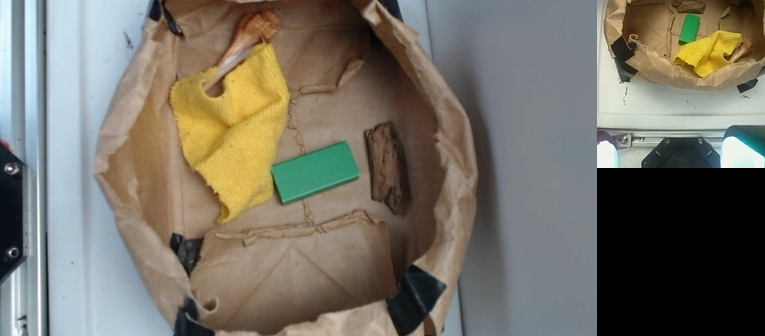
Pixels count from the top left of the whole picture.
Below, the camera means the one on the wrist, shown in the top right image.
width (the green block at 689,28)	2.9 centimetres
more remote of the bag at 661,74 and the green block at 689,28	The green block
